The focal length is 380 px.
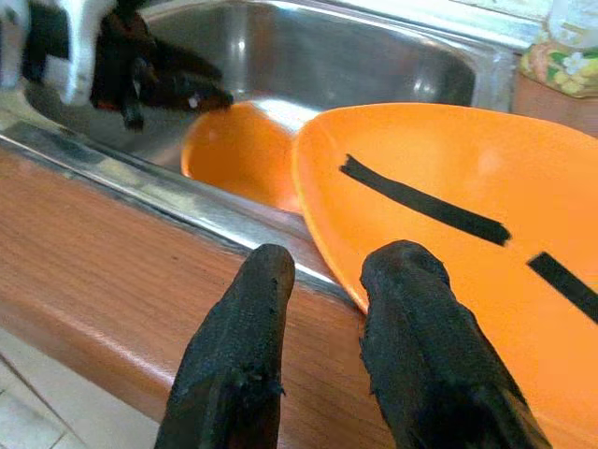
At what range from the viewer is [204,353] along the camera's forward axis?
64 millimetres

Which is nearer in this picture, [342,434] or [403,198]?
[342,434]

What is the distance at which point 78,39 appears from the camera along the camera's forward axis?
8.09 inches

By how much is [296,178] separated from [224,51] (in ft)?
1.31

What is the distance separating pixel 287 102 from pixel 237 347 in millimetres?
520

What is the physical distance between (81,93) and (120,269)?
12.4cm

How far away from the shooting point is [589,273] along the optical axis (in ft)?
0.59

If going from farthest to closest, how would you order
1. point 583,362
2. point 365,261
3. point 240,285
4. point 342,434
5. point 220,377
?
point 583,362
point 342,434
point 365,261
point 240,285
point 220,377

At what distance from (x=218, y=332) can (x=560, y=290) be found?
0.568ft

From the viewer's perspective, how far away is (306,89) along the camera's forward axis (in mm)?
530

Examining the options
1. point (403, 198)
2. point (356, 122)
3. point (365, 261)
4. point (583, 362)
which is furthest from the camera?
point (356, 122)

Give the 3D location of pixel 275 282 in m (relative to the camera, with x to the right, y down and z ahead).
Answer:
(-0.005, 0.014, 0.082)

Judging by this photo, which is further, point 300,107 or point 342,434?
point 300,107

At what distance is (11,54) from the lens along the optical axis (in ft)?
0.65

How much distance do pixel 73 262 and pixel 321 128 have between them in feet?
0.46

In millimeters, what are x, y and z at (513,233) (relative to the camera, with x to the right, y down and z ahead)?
(112, 7, 196)

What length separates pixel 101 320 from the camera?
147mm

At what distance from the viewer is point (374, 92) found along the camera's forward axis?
49.1 cm

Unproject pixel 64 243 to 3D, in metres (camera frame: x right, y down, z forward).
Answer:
(-0.107, 0.010, 0.171)

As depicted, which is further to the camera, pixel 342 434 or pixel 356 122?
pixel 356 122

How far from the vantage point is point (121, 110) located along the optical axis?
250 mm

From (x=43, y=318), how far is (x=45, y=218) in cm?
5.6

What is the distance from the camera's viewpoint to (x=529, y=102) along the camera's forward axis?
355mm
